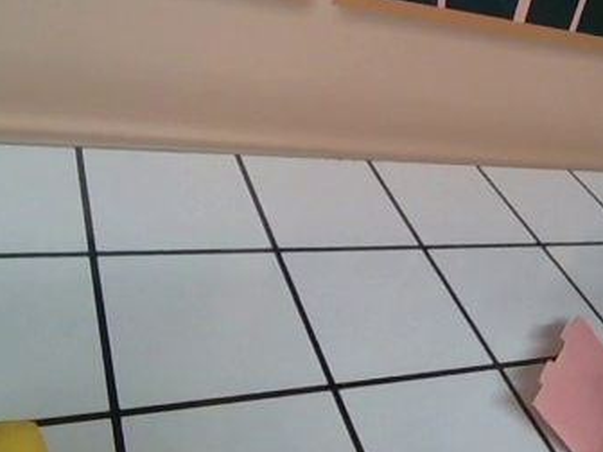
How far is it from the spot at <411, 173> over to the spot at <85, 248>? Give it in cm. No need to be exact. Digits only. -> 25
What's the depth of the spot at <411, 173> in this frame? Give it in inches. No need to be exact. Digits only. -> 21
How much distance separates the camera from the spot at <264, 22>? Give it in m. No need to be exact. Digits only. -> 0.47
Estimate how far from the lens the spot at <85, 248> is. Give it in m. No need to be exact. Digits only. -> 0.38
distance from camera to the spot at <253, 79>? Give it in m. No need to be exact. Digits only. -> 0.50
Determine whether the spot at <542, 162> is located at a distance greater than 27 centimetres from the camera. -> yes
